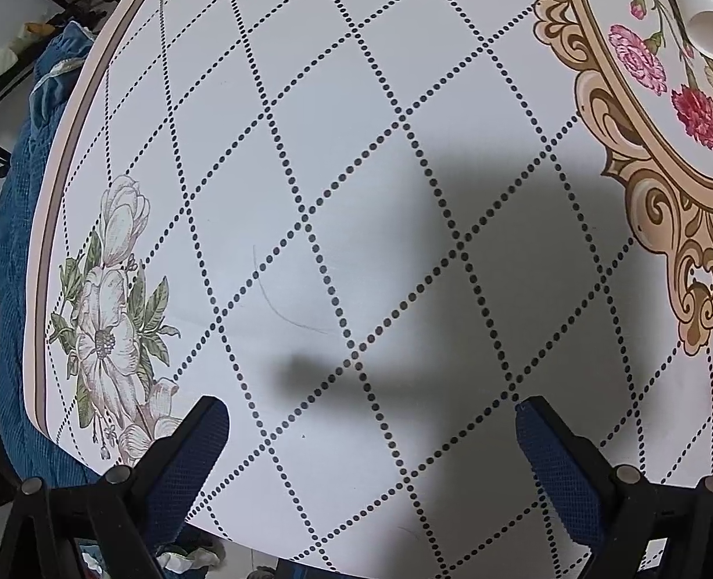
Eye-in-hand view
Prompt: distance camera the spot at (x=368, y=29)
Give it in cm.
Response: Approximately 15.6 cm.

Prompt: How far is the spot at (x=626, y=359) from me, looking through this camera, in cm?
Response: 13.1 cm from the camera.

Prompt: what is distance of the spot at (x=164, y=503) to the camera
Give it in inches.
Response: Roughly 2.5 in from the viewpoint.

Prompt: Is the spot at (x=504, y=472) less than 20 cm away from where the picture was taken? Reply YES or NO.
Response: YES

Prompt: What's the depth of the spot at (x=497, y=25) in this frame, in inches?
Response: The depth is 5.6 in.

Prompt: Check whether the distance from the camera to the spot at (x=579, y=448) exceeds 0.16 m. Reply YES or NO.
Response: NO

